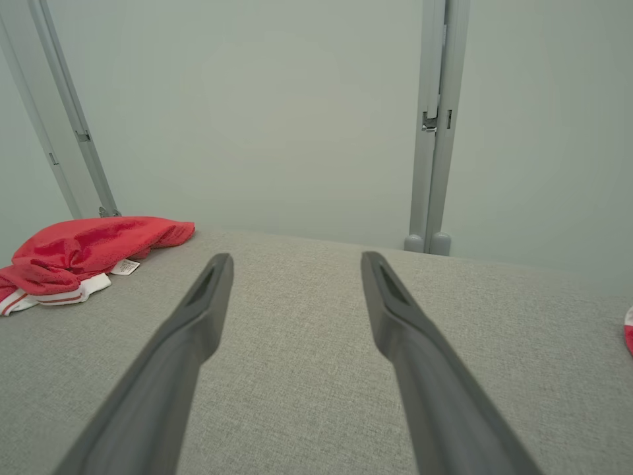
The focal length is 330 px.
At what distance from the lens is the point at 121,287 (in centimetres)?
37.7

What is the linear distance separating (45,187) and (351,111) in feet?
2.811

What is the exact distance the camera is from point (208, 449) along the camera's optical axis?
0.210 metres

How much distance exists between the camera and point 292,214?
812 millimetres

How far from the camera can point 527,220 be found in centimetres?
66.4

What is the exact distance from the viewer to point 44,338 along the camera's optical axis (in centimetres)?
31.0

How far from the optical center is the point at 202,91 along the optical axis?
73.6 cm

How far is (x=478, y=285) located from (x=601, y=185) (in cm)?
42.8

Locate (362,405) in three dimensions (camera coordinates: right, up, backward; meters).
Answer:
(0.033, -0.120, -0.233)

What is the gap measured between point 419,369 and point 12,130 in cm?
108.7

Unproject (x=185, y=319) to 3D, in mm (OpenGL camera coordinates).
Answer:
(-32, -20, -76)

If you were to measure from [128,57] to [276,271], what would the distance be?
2.433 feet

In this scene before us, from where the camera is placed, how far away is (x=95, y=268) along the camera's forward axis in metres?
0.385

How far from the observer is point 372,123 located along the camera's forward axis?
65.6cm

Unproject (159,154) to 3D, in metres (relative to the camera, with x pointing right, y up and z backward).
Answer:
(-0.439, 0.233, -0.859)

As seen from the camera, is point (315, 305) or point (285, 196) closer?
point (315, 305)

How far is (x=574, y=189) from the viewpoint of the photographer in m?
0.614

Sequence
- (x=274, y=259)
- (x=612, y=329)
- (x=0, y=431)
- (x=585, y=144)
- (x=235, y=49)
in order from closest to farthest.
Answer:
(x=0, y=431), (x=612, y=329), (x=274, y=259), (x=585, y=144), (x=235, y=49)

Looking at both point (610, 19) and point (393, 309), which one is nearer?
point (393, 309)

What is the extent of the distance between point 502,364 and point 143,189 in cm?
98.4

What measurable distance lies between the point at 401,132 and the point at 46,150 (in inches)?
36.89

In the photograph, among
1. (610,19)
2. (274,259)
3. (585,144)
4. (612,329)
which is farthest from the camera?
(585,144)
